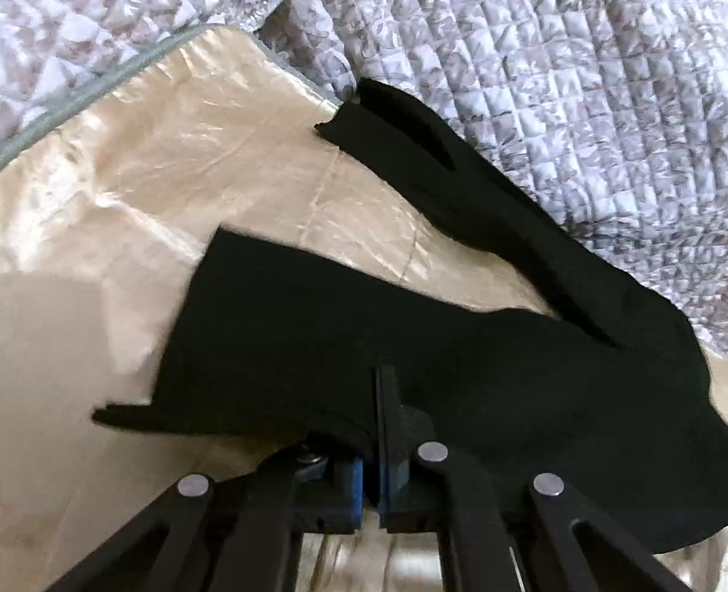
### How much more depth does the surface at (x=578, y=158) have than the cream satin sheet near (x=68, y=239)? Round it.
roughly 23 cm

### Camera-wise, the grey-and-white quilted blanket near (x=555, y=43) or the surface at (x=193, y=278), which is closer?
the surface at (x=193, y=278)

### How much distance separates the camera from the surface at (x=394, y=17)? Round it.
roughly 31 cm

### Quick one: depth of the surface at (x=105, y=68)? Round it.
roughly 17 cm

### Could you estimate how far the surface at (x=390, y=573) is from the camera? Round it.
roughly 13 cm

